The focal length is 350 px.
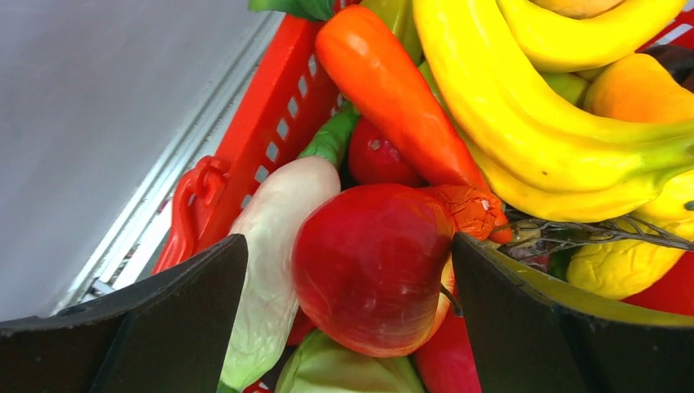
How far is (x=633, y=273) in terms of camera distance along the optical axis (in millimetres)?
238

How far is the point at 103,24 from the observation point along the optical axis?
286 mm

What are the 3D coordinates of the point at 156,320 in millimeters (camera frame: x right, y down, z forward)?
(-45, 28, 81)

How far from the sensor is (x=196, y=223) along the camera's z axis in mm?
170

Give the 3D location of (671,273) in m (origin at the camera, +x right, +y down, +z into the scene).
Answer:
(0.220, 0.052, 0.242)

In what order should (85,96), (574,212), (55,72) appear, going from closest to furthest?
(574,212) < (55,72) < (85,96)

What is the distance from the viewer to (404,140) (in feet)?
0.666

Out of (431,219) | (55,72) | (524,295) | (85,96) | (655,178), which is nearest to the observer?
(524,295)

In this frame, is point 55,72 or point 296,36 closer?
point 296,36

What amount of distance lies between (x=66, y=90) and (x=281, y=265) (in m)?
0.263

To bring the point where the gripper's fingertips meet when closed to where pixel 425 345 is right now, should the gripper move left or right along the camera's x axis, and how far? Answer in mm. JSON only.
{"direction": "right", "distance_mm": 37}

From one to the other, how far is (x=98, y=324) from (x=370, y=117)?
16.7 centimetres

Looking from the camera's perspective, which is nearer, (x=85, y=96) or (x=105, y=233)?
(x=85, y=96)

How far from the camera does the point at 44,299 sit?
38.8 cm

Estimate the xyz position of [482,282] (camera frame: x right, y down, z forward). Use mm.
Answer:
(42, 27, 114)

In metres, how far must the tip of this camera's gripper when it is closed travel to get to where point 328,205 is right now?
0.019

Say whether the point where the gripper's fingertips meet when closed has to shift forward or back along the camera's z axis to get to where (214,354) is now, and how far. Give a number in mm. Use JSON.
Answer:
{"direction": "back", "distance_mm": 36}

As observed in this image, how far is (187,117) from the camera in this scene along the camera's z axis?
0.429 meters

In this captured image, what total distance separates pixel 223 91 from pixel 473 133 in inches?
13.61

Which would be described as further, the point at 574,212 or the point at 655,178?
the point at 574,212

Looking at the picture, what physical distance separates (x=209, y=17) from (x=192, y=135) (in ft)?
0.441

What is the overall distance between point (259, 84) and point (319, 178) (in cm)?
5.9

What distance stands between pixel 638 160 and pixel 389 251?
0.130 meters

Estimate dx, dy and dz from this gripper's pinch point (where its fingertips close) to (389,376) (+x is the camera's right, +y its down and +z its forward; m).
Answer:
(0.019, 0.065, 0.016)

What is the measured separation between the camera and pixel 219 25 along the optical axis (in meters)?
0.415

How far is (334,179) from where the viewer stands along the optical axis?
207mm

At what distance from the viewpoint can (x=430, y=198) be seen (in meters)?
0.153
